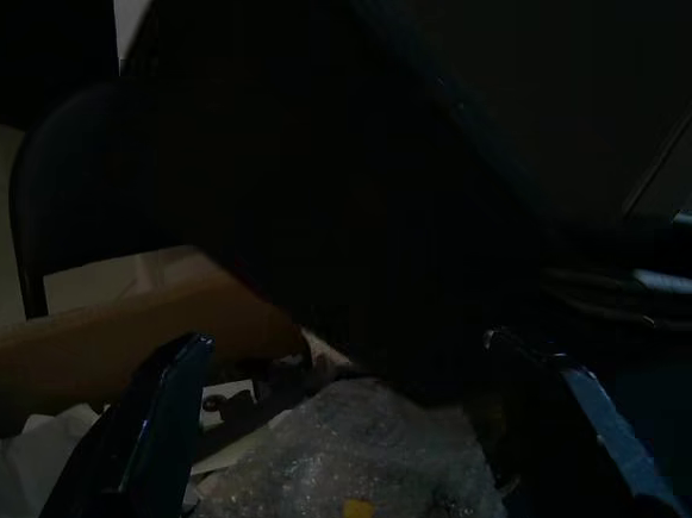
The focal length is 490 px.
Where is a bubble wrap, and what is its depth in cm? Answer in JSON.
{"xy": [356, 441], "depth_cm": 32.6}
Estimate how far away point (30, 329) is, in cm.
39.2
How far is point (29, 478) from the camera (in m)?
0.370
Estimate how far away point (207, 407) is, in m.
0.437
